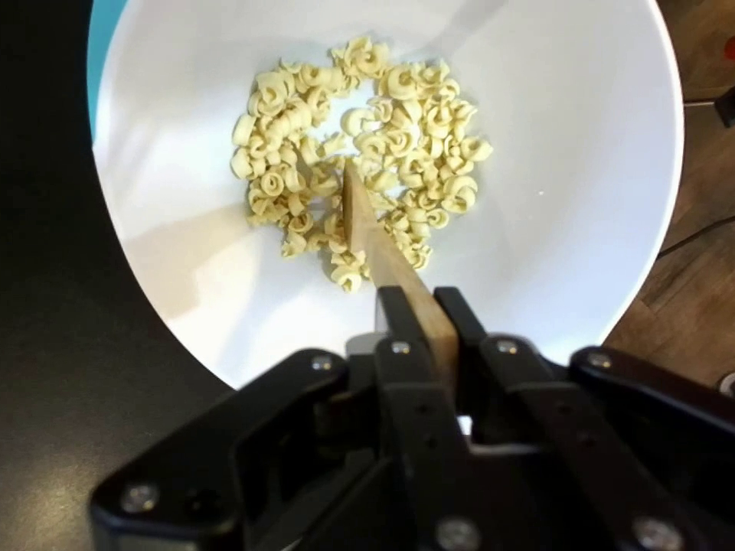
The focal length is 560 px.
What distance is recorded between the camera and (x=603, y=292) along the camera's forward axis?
0.31 meters

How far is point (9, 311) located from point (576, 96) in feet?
1.39

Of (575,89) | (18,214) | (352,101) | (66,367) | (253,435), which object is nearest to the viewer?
(253,435)

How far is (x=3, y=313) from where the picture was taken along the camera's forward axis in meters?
0.42

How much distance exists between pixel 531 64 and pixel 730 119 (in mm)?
204

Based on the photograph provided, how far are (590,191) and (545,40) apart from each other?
0.08m

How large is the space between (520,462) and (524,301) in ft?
0.83

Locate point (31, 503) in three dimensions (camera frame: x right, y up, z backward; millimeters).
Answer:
(-293, -200, -470)

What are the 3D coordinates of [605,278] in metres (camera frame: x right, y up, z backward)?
(0.125, -0.001, -0.307)

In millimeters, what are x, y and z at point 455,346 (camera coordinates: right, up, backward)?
(22, -18, -143)

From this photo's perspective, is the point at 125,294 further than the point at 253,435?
Yes

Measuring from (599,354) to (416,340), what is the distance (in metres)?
0.04

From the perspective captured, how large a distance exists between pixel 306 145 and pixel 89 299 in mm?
222

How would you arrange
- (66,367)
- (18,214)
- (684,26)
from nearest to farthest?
(18,214), (66,367), (684,26)

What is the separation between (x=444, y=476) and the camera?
0.08m

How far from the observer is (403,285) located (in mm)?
171

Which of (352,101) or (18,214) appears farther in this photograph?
(18,214)

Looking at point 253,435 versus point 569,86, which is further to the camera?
point 569,86

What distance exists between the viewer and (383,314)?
15.3cm

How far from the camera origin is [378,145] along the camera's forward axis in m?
0.35

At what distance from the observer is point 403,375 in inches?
4.55

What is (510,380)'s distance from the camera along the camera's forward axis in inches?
4.54

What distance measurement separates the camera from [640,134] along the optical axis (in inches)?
11.02
